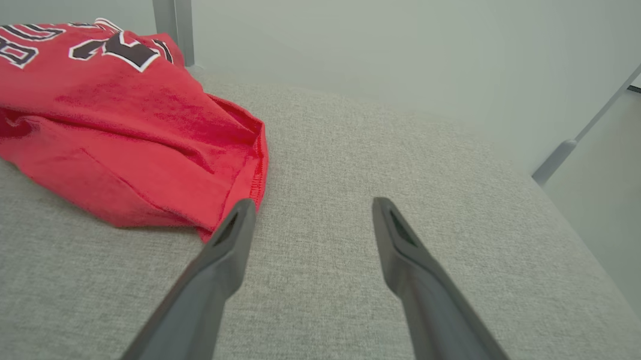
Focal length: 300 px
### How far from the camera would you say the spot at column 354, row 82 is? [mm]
The z-distance from the camera to the spot at column 354, row 82 is 663 mm.

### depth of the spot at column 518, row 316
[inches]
From the viewpoint of this photo, the spot at column 518, row 316 is 7.4 in away.

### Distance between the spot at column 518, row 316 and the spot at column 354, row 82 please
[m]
The estimated distance from the spot at column 354, row 82 to the spot at column 518, row 316 is 0.565 m.

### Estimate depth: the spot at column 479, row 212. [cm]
The spot at column 479, row 212 appears at a camera distance of 25.9 cm.

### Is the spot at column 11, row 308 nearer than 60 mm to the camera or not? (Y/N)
N

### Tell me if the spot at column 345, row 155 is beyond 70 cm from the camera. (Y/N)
N

